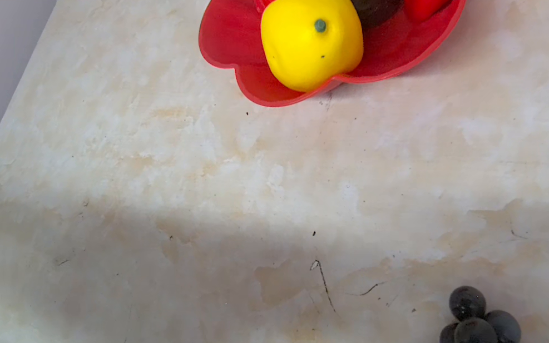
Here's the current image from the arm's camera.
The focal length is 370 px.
[request] distance from camera to the spot at <534, 189>, in inches?
[reply] around 7.6 inches
[request] How far apart, point to point, are the spot at <544, 139> and the spot at <245, 41>, in inches?
[reply] around 9.2 inches
[request] Work out how much farther the spot at <178, 40> lies from the camera than the spot at <252, 88> does. I need it in inches.
[reply] around 6.8 inches
[request] How far off is the spot at <184, 73> from whoever took this picture, in inches?
[reply] around 16.3 inches
[request] How far away from the viewer does the spot at <222, 297> sit, in inches?
[reply] around 11.1 inches
[request] Along the viewing direction, how far away is the spot at <544, 139>, in inches?
[reply] around 7.9 inches
[request] how far apart the spot at <184, 73> and the spot at <252, 88>
I need it in inches.
[reply] around 6.5 inches
[request] Measure how far the spot at <222, 297> and the spot at <534, 189> are from each other. I need it in inches.
[reply] around 8.6 inches
